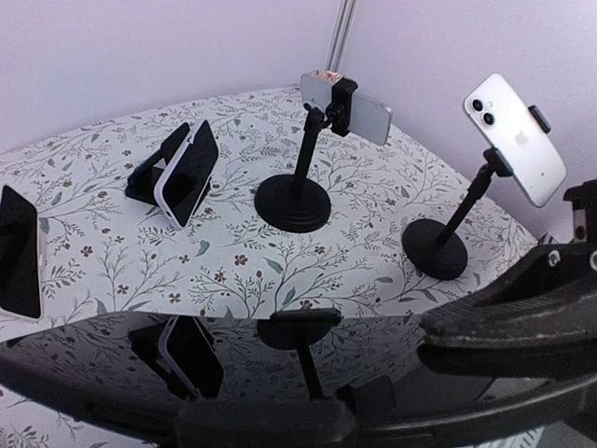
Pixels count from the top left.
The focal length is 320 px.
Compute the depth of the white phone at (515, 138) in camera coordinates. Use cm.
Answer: Its depth is about 27.3 cm.
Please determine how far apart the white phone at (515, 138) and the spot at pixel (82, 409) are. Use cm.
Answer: About 37.8 cm.
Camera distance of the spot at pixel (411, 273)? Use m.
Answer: Estimated at 0.416 m.
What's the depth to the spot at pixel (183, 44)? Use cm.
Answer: I'd estimate 55.9 cm.
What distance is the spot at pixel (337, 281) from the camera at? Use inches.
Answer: Roughly 15.1 in from the viewpoint.
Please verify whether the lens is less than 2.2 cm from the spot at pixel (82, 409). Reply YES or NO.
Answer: NO.
